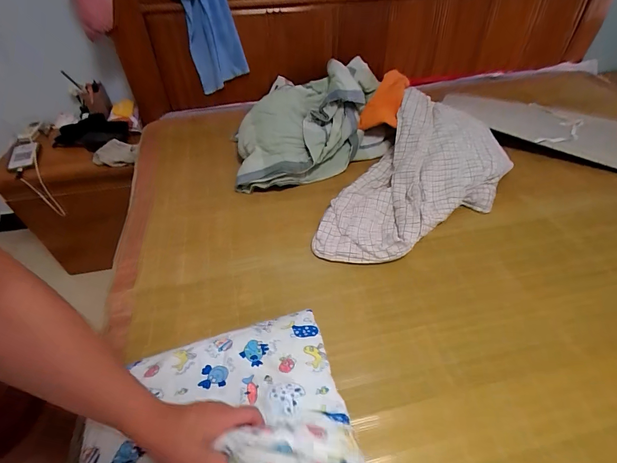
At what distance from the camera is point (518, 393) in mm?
503

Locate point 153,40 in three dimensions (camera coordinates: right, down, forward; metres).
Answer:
(-0.479, -0.589, 1.009)

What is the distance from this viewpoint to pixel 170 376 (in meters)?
0.463

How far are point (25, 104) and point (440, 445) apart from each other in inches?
61.74

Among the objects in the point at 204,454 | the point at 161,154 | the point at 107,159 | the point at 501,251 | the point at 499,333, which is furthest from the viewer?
the point at 161,154

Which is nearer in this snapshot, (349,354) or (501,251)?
(349,354)

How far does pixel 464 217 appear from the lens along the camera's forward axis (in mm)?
765

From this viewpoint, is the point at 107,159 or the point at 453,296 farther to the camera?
the point at 107,159

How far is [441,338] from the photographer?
56.9 centimetres

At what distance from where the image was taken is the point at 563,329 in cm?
56.7

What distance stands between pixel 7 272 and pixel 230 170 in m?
0.809

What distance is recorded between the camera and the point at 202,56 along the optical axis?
3.481 ft

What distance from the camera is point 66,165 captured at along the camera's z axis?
110.7 cm

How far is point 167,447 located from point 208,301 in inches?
12.09

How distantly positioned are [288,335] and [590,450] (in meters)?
0.449

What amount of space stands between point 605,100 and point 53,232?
1.835 metres

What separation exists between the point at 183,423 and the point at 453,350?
1.399ft

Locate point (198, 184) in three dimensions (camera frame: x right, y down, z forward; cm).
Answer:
(-35.7, -15.2, 106.4)

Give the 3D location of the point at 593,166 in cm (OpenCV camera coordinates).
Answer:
(77.9, -17.7, 89.7)

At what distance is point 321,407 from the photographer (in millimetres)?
434

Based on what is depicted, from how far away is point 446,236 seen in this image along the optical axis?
2.407 feet

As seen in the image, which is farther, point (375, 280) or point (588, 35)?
point (588, 35)

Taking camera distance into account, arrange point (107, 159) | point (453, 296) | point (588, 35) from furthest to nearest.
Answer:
1. point (588, 35)
2. point (107, 159)
3. point (453, 296)
